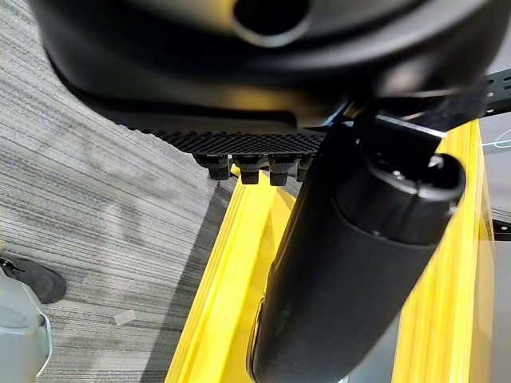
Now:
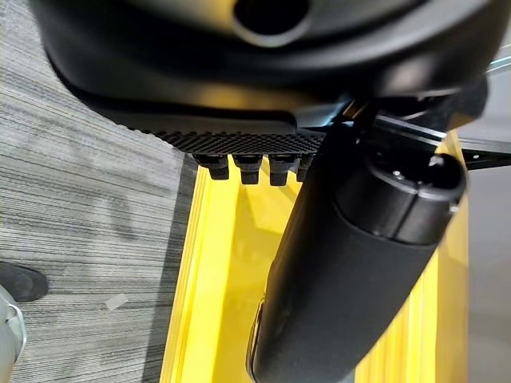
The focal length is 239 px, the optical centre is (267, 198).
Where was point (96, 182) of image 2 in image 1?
[132, 196]
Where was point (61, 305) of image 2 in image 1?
[73, 312]
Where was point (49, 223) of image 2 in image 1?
[82, 229]
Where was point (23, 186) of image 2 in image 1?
[67, 191]
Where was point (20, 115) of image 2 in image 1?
[80, 127]
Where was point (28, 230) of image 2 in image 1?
[61, 233]
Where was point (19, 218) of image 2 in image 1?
[56, 220]
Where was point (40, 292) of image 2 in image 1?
[57, 296]
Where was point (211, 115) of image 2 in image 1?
on the gripper
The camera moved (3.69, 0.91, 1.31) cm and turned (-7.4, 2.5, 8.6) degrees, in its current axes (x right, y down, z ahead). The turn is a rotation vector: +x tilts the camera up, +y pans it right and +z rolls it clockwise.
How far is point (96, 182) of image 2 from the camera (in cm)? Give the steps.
Match in image 1: (132, 196)
Lens distortion: small
With the camera's turn undone = (132, 196) rotated by (7.4, -2.5, -8.6) degrees = (116, 186)
Shift in x = 116 - 96 = 20 px
Pixels from centre = 116 - 267 = -151 px
Depth = (focal length * move right - pixels from centre * move ahead) / shift = (239 * 3.69 - (-151) * 1.31) / 20 = (881.91 - (-197.81)) / 20 = 1079.72 / 20 = 54.0 cm
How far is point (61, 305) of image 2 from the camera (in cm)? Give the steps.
Match in image 1: (73, 312)
Lens distortion: small
With the camera's turn undone = (73, 312) rotated by (7.4, -2.5, -8.6) degrees = (84, 307)
Shift in x = 84 - 61 = 23 px
Pixels from centre = 84 - 267 = -183 px
Depth = (focal length * move right - pixels from centre * move ahead) / shift = (239 * 3.69 - (-183) * 1.31) / 23 = (881.91 - (-239.73)) / 23 = 1121.64 / 23 = 48.8 cm
